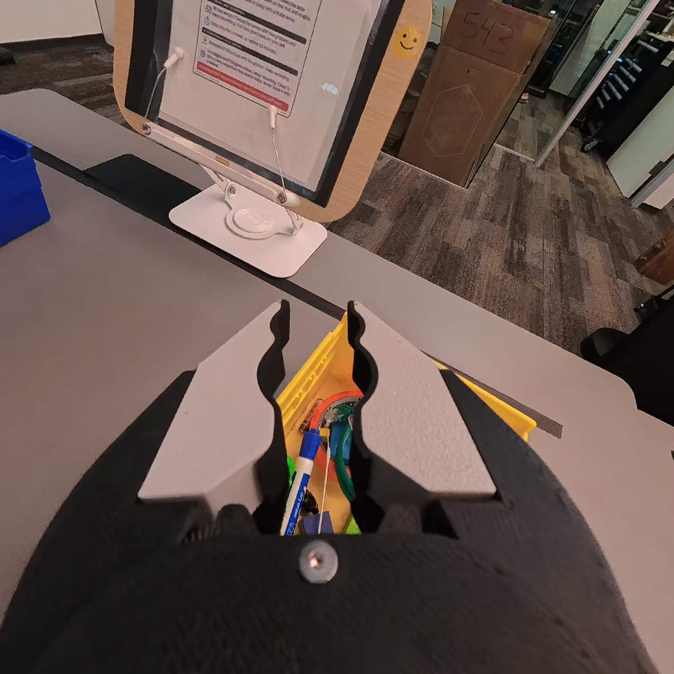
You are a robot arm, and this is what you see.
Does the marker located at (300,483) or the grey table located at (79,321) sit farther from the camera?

The grey table

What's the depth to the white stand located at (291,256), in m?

About 0.522 meters

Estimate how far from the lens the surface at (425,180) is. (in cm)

About 246.5 centimeters

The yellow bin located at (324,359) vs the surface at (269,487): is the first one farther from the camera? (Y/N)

Y

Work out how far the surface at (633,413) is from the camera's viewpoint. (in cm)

About 51.9 centimeters

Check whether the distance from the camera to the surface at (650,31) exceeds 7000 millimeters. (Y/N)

N

